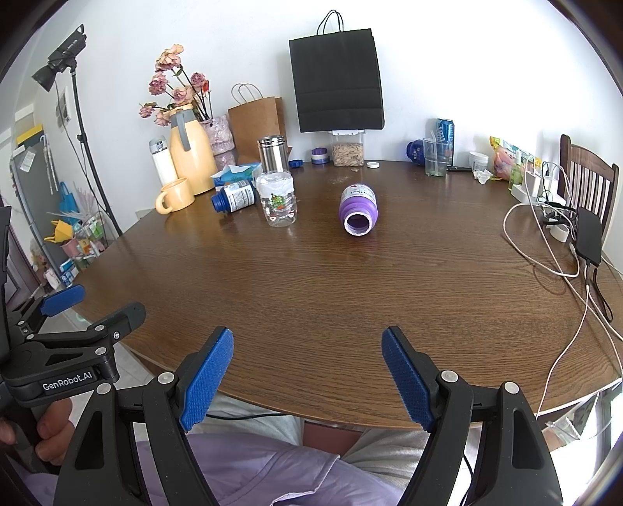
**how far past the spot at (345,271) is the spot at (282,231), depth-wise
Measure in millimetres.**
107 millimetres

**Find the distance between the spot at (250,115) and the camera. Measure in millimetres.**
703 millimetres

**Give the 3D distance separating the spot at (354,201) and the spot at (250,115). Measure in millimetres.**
609 millimetres

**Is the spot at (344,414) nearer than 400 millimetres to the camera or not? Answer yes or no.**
Yes

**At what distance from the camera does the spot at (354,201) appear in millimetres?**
351 millimetres

